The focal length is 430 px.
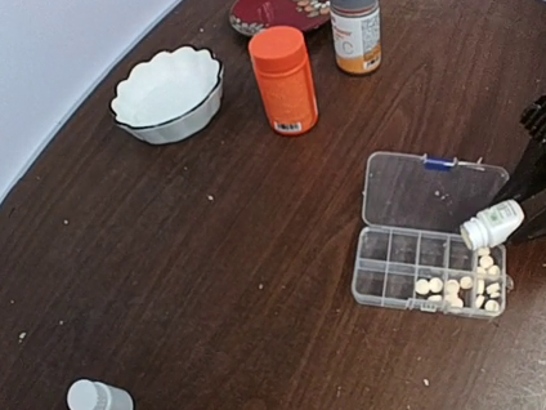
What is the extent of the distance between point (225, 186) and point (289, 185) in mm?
65

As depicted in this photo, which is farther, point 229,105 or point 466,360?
point 229,105

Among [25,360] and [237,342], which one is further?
[25,360]

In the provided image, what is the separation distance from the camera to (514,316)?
1.027 ft

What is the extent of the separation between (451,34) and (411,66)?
93 millimetres

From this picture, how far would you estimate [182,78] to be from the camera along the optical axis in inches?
20.81

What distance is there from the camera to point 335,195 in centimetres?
40.9

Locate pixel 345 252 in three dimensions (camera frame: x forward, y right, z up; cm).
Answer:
(37.6, 6.4, -4.1)

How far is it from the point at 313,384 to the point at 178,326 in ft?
0.430

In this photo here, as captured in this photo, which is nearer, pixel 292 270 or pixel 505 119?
pixel 292 270

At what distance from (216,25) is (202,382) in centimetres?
50.0

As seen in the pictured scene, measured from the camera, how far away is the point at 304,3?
589 mm

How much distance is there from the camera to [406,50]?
504 millimetres

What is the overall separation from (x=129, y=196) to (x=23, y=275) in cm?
15.6

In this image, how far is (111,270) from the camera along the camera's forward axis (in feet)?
1.364

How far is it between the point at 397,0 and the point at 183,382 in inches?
22.17

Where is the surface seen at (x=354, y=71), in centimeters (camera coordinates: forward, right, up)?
(48.7, 9.4, 15.7)

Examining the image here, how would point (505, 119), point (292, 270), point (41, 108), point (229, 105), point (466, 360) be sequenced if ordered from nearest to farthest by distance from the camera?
point (466, 360) < point (292, 270) < point (505, 119) < point (229, 105) < point (41, 108)

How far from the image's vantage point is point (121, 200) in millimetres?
461

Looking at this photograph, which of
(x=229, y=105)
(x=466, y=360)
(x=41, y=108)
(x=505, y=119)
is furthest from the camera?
(x=41, y=108)

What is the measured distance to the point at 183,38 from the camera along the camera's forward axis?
2.007 feet

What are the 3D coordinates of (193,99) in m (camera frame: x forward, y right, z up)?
(0.508, -0.095, 0.127)

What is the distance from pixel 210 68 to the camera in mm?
495
